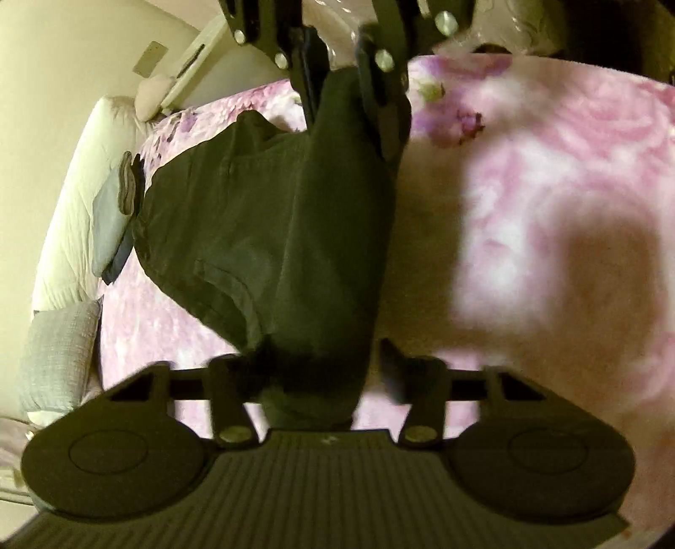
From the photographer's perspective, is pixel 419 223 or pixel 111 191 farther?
pixel 111 191

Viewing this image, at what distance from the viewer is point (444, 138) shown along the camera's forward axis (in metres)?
0.193

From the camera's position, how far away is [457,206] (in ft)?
0.586

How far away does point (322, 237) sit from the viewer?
12.8 cm

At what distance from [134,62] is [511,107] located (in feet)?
4.790

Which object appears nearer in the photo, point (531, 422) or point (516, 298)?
point (531, 422)

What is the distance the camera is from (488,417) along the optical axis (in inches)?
2.58

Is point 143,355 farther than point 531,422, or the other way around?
point 143,355

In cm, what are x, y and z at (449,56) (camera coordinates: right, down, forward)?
(9.7, -18.5, 20.3)

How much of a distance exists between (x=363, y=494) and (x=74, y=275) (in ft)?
4.331

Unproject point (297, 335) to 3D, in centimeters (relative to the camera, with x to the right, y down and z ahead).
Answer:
(-1.5, 2.4, 13.3)

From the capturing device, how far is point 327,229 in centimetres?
12.7

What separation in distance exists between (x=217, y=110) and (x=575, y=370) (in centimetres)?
66.7

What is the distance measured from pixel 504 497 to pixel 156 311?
58.4 centimetres

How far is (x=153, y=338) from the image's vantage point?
499 millimetres

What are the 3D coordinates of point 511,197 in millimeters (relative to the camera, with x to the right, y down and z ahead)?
(102, -47, 157)

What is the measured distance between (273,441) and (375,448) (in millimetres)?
22

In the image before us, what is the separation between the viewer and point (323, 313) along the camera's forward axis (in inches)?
5.18

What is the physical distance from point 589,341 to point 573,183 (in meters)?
0.085

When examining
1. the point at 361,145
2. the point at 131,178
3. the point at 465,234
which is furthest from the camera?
the point at 131,178

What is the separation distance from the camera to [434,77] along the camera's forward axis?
8.18 inches

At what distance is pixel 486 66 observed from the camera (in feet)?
0.585

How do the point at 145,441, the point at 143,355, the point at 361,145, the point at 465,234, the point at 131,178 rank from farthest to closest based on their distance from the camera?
the point at 131,178 → the point at 143,355 → the point at 465,234 → the point at 361,145 → the point at 145,441
